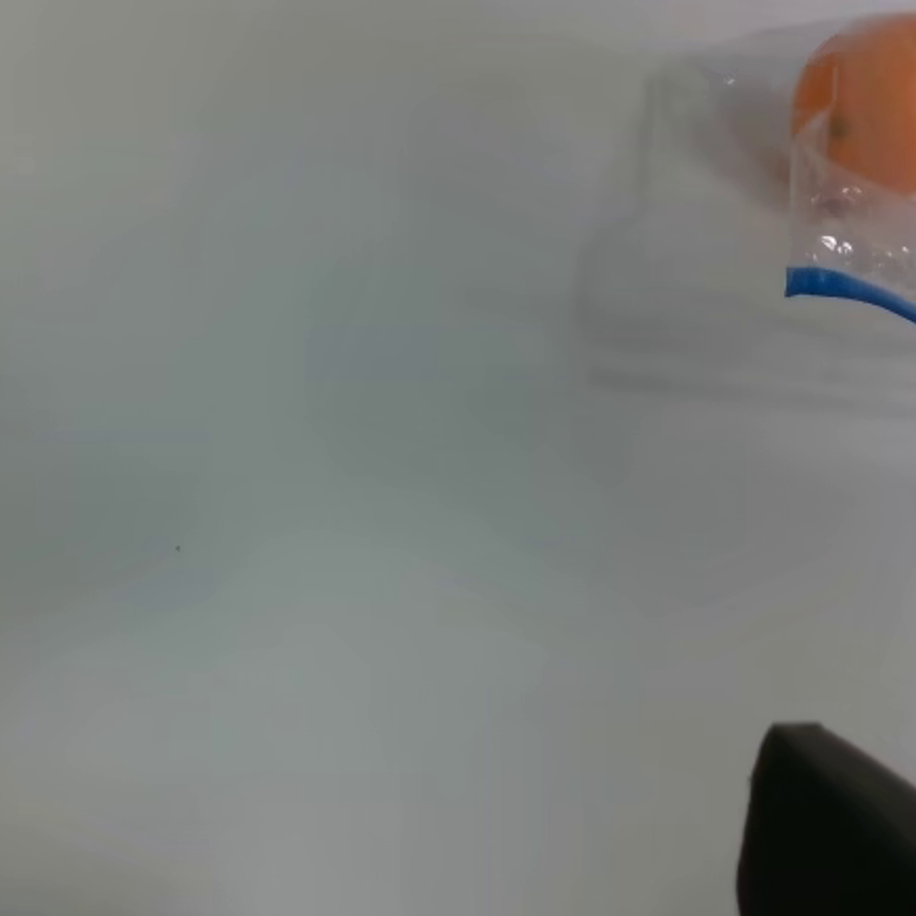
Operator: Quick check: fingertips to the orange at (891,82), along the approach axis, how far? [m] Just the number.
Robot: 0.368
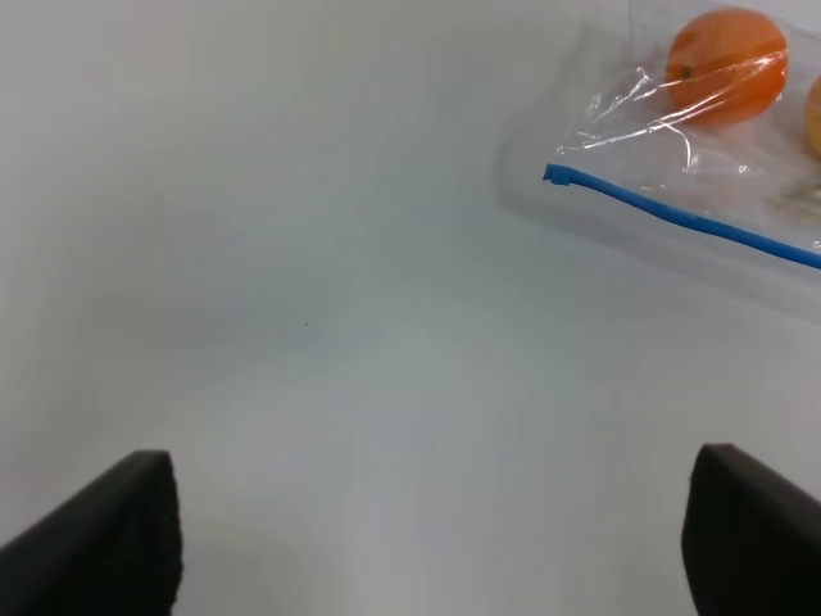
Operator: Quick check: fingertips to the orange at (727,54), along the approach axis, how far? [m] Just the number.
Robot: 0.384
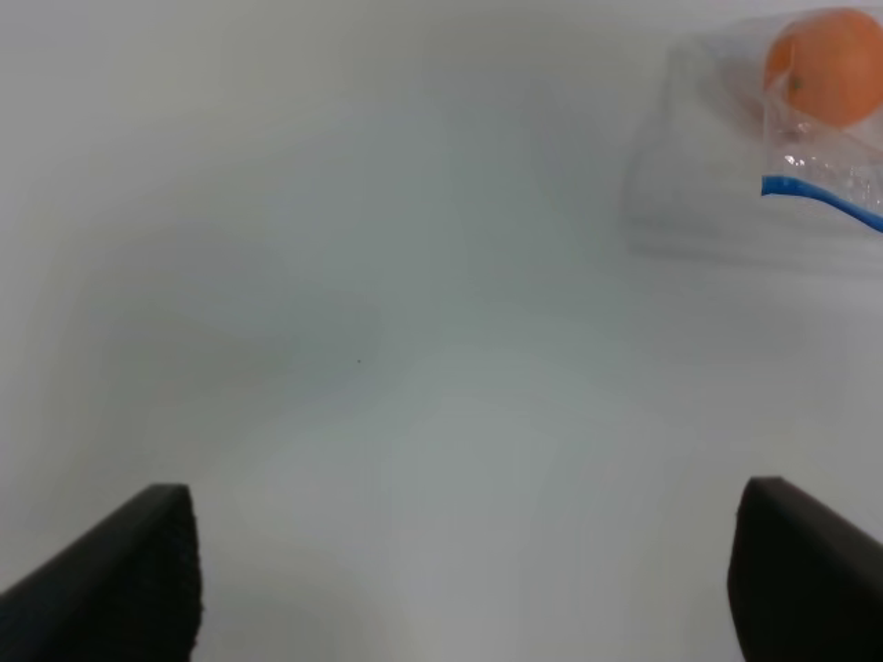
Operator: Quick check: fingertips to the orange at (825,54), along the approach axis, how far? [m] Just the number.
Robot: 0.364
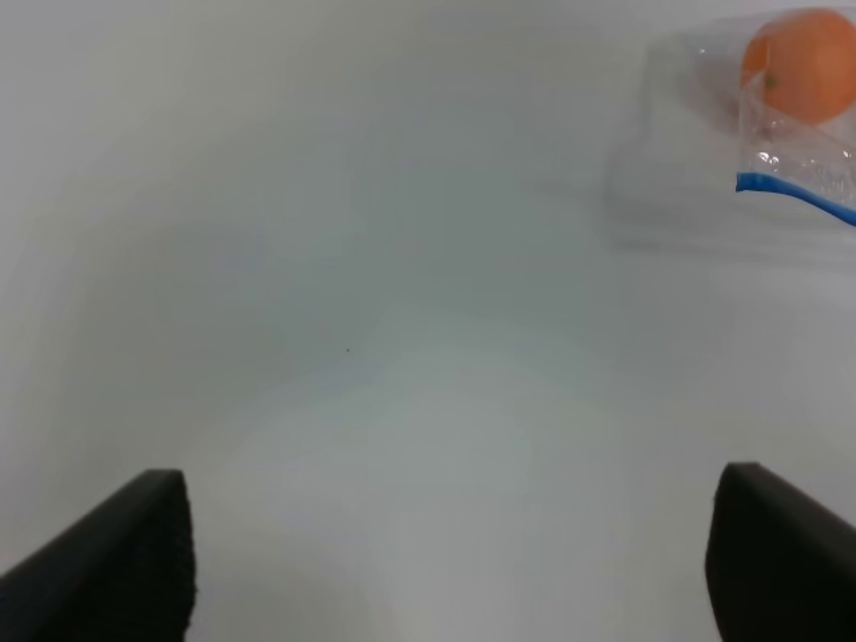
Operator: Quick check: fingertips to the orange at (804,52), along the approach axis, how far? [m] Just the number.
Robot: 0.364
